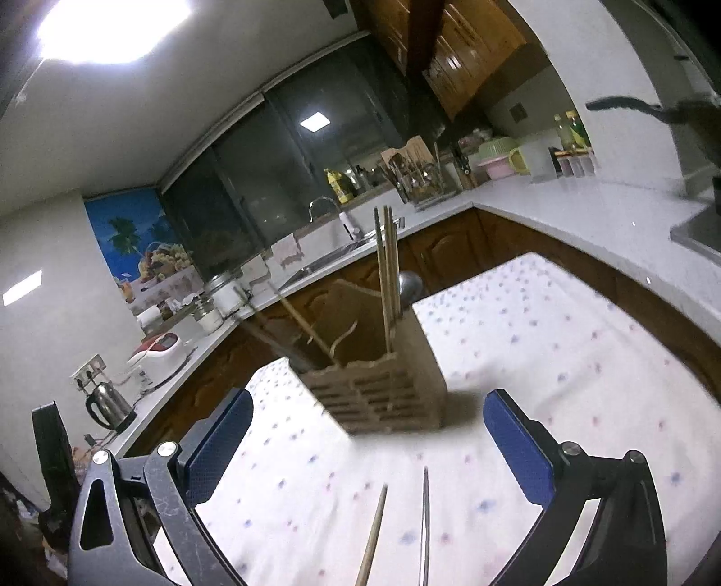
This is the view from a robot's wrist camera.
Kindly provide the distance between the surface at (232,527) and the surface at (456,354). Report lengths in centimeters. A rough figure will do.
roughly 42 cm

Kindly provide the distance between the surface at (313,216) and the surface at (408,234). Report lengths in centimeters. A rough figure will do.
roughly 77 cm

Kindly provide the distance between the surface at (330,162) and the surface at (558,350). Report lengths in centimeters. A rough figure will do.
roughly 194 cm

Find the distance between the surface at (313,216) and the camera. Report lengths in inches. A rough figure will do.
Depth: 68 in.

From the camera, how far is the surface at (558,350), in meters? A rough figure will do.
Depth: 0.28 m.

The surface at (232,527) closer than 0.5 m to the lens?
yes

